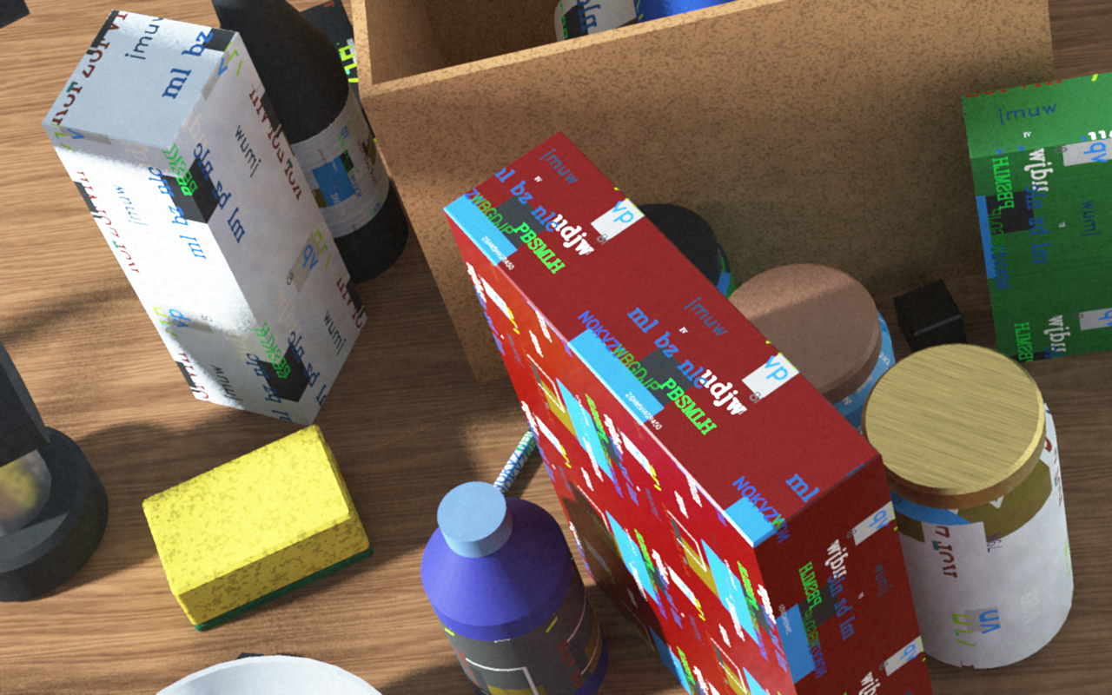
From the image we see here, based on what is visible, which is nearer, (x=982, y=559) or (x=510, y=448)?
(x=982, y=559)

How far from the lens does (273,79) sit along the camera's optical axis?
129.0 cm

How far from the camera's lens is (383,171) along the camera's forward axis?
1382 millimetres

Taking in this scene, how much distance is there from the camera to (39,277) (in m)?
1.459

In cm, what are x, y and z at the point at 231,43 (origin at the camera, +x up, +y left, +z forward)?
(13.7, 14.6, 121.7)

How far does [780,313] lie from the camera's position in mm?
1182

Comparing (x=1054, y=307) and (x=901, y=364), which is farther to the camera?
(x=1054, y=307)

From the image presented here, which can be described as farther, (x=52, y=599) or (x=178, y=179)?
(x=52, y=599)

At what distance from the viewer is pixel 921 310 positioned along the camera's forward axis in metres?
1.291

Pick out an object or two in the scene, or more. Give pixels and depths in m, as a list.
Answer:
- sponge [256,528]: 1.284 m
- bottle [512,597]: 1.158 m

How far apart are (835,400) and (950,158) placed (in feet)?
0.518

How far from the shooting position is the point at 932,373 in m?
1.122

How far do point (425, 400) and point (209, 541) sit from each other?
0.452ft

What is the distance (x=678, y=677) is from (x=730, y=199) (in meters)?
0.223

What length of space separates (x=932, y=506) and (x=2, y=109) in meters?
0.673

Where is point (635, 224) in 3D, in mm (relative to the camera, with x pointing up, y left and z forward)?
(47, -30, 1026)

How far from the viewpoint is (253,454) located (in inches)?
51.58

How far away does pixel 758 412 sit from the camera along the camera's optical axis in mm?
964
